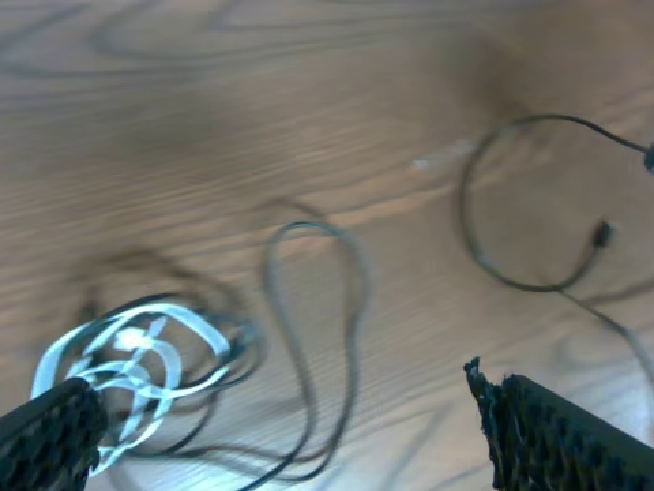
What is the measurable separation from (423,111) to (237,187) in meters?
0.224

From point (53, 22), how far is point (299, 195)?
0.876 ft

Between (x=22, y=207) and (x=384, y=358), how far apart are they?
0.330m

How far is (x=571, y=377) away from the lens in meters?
0.469

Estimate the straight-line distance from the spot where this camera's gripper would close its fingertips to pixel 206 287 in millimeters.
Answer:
290

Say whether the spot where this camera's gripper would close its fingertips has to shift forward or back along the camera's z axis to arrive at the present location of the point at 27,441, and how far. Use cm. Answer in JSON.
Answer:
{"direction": "back", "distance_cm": 2.9}

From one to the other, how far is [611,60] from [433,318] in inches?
17.78

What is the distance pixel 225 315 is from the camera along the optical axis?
368 mm

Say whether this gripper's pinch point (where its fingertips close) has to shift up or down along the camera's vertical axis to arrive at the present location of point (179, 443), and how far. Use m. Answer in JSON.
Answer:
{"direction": "down", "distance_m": 0.120}

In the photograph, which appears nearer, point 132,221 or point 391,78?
point 132,221

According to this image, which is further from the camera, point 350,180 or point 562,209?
point 562,209

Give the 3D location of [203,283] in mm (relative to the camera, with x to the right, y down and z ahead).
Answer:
(-105, 32, 368)

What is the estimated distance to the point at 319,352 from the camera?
38.8 centimetres

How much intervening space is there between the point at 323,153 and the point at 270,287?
5.61 inches

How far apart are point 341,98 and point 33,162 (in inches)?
11.38

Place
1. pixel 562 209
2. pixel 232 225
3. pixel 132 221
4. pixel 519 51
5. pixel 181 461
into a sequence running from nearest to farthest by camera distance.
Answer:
pixel 181 461, pixel 132 221, pixel 232 225, pixel 562 209, pixel 519 51

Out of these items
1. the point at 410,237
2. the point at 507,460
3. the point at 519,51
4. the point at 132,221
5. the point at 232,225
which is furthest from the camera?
the point at 519,51

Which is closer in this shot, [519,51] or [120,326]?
[120,326]

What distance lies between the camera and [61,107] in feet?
1.186

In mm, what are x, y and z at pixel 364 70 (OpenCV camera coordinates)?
(39, -186, 473)

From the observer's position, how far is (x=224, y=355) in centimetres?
36.1

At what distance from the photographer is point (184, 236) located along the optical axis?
1.219ft

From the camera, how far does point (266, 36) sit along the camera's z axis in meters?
0.444

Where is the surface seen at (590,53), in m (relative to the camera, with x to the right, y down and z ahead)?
(0.344, -0.251, 0.597)

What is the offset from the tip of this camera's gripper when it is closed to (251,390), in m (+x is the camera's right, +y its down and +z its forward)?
(-0.056, 0.086, 0.266)

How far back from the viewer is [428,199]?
1.513 feet

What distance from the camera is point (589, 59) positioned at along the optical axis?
23.35 inches
